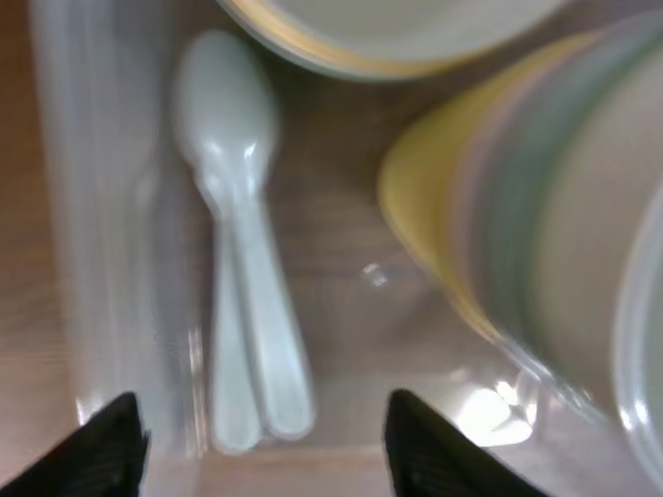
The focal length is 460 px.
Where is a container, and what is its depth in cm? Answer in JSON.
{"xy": [388, 337], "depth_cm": 20.4}
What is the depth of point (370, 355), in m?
0.205
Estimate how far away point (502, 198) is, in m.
0.088
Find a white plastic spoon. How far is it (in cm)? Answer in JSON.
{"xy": [226, 100], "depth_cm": 17.9}
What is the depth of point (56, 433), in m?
0.203
